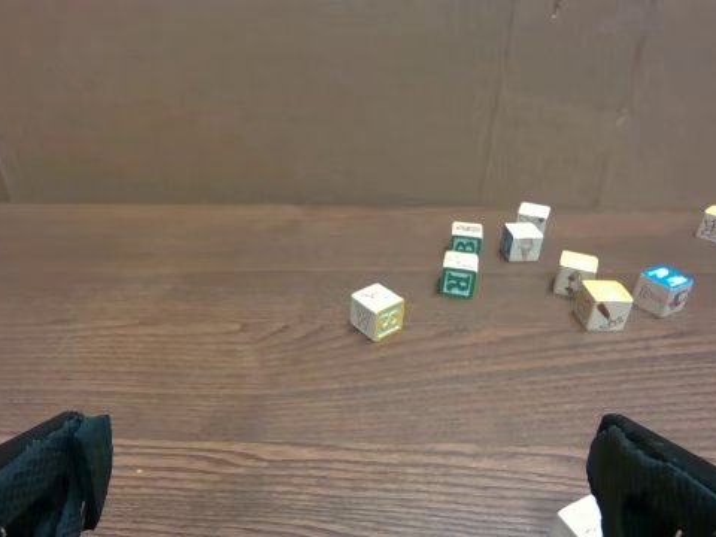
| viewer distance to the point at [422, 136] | 58.5 cm |
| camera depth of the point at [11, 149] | 61.3 cm |
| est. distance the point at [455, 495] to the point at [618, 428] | 20.5 cm |
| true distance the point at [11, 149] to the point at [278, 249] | 41.2 cm |
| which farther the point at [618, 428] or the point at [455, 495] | the point at [455, 495] |
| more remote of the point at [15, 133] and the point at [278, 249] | the point at [15, 133] |
